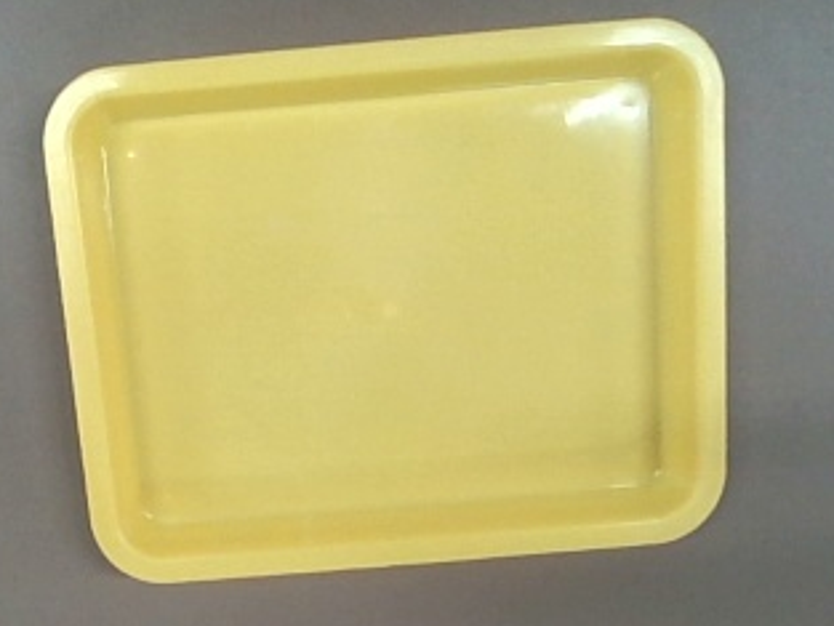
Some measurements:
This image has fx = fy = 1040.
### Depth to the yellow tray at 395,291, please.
54.3 cm

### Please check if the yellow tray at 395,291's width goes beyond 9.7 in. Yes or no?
yes

